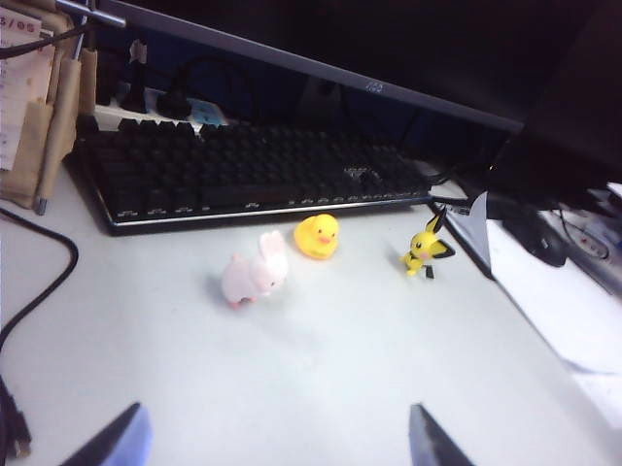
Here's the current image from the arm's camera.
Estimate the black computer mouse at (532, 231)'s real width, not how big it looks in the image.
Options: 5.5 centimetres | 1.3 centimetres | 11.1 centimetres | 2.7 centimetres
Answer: 5.5 centimetres
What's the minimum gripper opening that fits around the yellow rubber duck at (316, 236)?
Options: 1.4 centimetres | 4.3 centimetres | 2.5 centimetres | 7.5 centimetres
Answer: 4.3 centimetres
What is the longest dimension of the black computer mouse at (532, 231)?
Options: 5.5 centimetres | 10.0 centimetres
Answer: 10.0 centimetres
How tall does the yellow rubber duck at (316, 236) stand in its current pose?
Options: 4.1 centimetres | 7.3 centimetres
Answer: 4.1 centimetres
